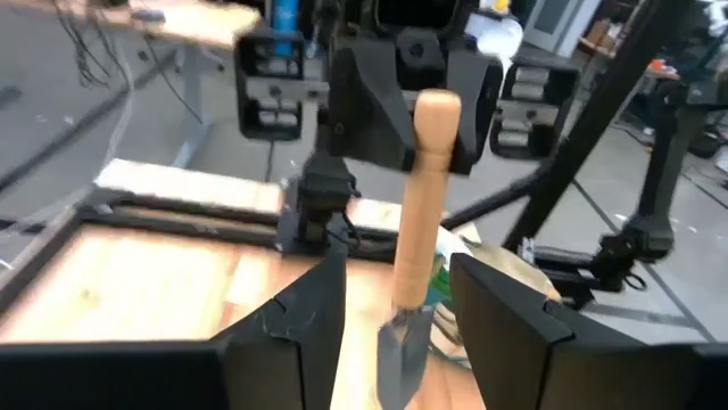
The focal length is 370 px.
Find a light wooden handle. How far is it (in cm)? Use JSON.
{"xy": [438, 103], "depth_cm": 13.0}
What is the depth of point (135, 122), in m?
2.320
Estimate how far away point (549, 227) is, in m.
2.536
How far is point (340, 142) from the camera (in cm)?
19.1
